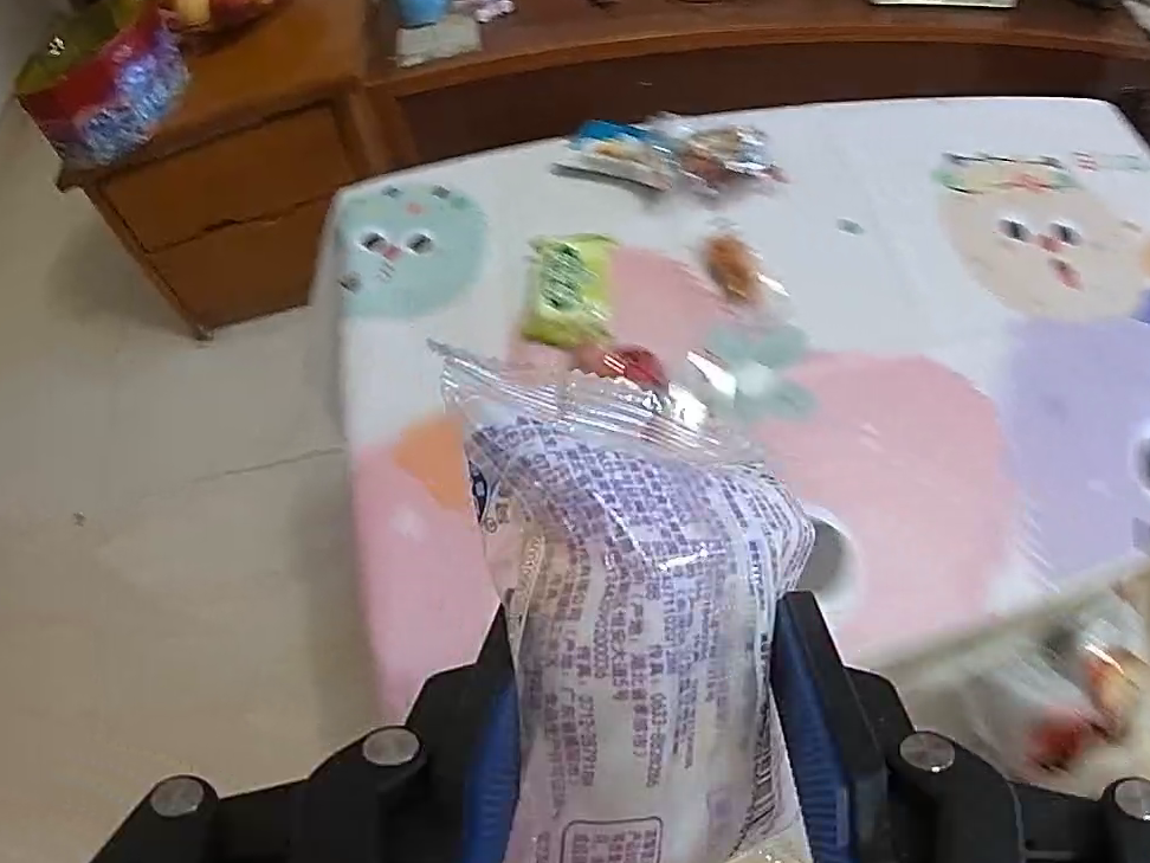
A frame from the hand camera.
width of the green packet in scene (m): 0.046
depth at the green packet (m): 0.399
